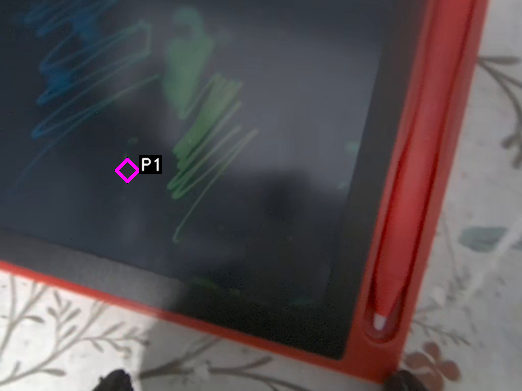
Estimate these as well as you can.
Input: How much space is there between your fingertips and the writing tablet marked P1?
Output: 7.0 centimeters
